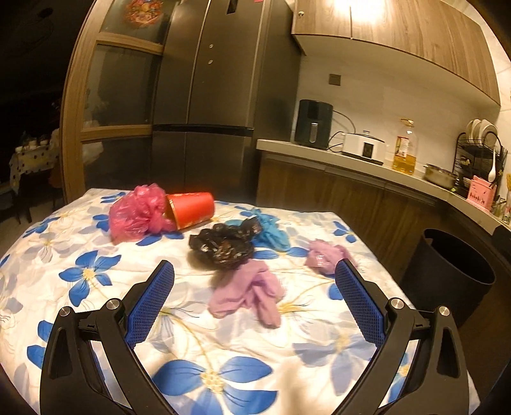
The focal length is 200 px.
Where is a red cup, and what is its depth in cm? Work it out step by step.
Pixel: (191, 209)
Endpoints: (189, 192), (191, 227)
Span in the image = √((191 - 189)² + (227 - 192)²) = 35 px
Real span ≈ 6.3 cm
Distance from the camera = focal length × real span / span in the image = 200 × 6.3 / 35 = 36.0 cm
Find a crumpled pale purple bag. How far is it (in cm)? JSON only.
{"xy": [249, 292], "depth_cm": 20.7}
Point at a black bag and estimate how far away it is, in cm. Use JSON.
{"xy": [223, 245], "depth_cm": 23.8}
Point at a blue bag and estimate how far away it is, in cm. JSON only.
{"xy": [271, 231], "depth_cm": 33.1}
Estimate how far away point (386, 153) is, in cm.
111.2
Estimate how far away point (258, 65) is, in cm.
72.4
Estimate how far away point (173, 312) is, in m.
0.174
